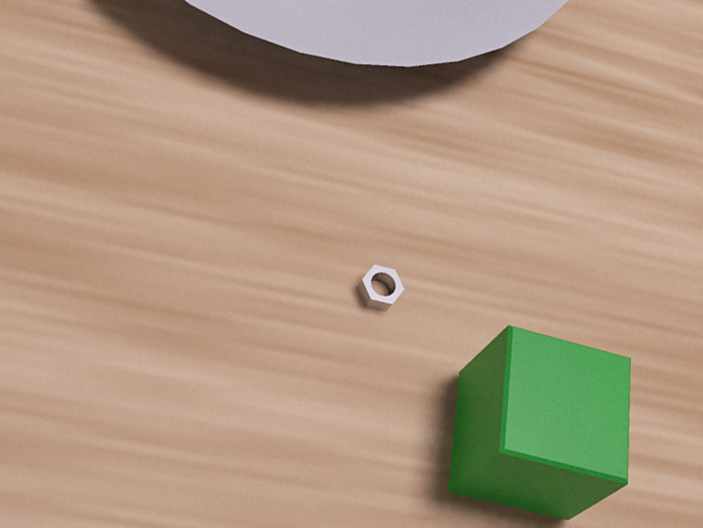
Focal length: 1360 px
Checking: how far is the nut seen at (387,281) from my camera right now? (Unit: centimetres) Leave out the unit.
34.0

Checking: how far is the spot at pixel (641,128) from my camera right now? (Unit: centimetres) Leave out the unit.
39.3

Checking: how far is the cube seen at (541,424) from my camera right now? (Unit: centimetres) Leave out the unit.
30.2

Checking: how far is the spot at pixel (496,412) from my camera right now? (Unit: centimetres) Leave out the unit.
30.4

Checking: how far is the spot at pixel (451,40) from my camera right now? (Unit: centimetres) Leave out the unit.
35.9

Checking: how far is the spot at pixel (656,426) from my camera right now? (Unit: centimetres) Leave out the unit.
35.0

